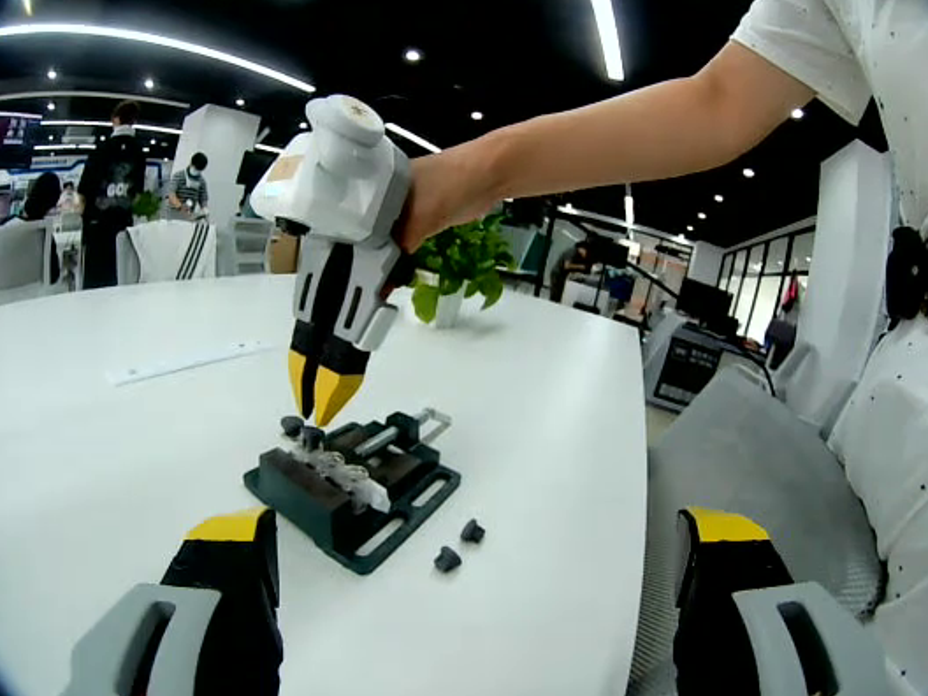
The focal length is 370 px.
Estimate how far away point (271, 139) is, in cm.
480.5
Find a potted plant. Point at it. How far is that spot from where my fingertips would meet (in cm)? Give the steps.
Where the fingertips would meet: pixel (482, 531), depth ≈ 11.6 cm
Potted plant: pixel (459, 259), depth ≈ 80.8 cm
Forward = object depth - fingertip depth = 80.8 - 11.6 = 69.2 cm
Right of the fingertips ≈ -3.2 cm
Down from the fingertips ≈ -27.6 cm
Distance = √(forward² + right² + down²) = √(69.2² + (-3.2)² + (-27.6)²) = 74.6 cm
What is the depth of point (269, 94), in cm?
379.8
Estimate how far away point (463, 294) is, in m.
0.892
